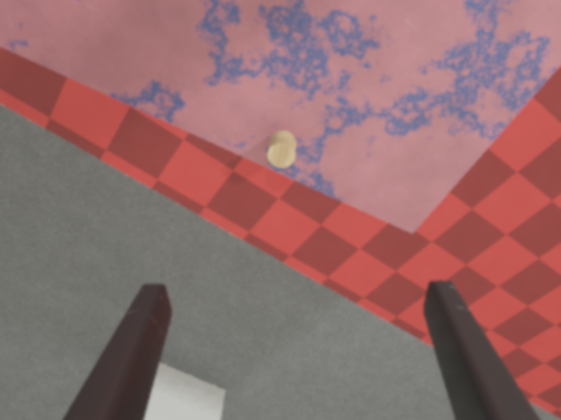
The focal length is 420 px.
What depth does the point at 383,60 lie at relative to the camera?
0.341 meters

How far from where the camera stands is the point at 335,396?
1835 mm

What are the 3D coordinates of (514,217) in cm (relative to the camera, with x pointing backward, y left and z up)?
(-42.7, -24.2, -0.7)

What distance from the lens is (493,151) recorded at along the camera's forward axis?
0.385 m

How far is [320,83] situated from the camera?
35.5cm

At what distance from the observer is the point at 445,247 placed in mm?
455

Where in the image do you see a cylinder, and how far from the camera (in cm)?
[282,149], 36.4 cm

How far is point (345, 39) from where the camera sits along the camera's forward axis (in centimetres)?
33.3

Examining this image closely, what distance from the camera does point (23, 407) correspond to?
1.989 meters

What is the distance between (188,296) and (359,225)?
3.875 ft

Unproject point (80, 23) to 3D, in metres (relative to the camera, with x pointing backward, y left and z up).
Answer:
(-0.336, 0.161, 0.151)

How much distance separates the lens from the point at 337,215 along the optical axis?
436mm
